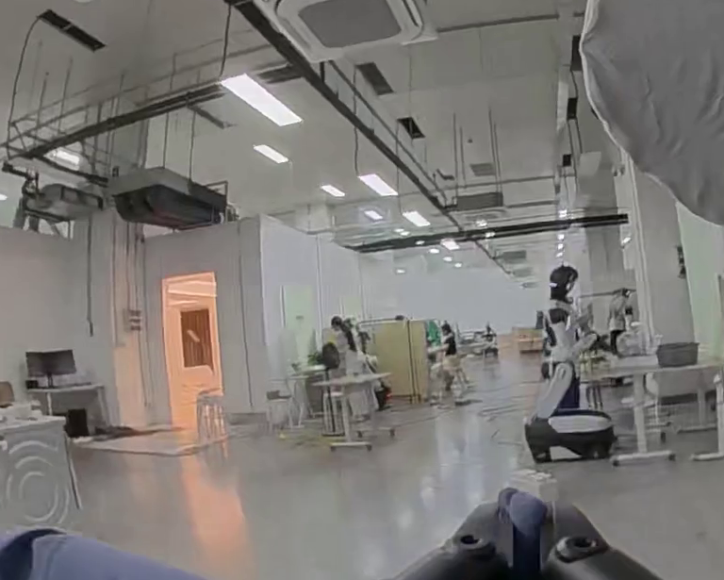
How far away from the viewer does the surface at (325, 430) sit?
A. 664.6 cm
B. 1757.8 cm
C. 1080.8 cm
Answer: A. 664.6 cm
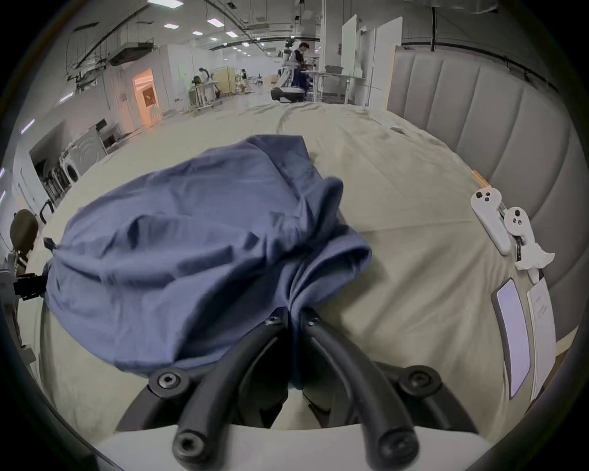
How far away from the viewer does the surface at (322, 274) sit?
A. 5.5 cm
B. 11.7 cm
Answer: B. 11.7 cm
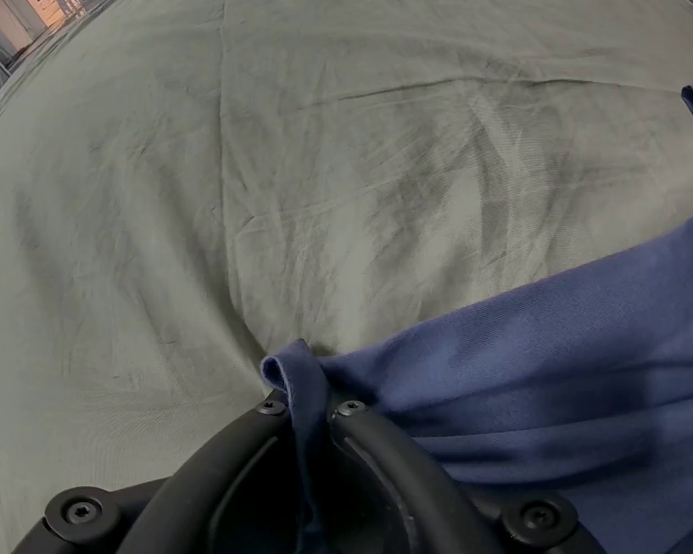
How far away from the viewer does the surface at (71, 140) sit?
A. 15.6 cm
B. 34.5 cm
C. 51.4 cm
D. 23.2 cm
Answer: A. 15.6 cm
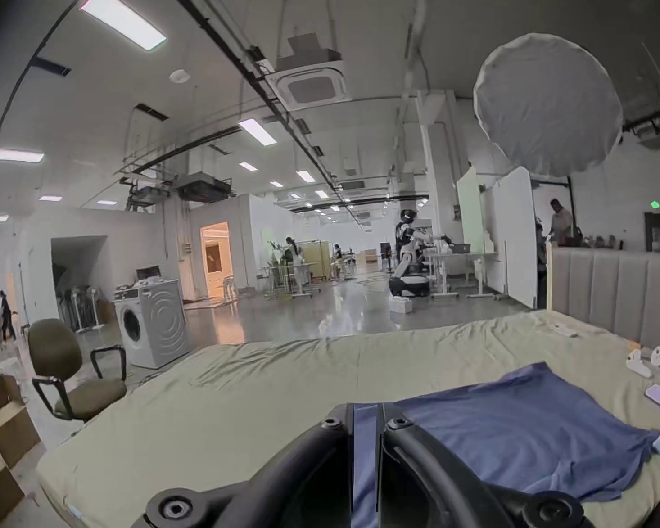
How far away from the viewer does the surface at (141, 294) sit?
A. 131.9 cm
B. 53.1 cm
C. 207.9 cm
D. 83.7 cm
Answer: C. 207.9 cm
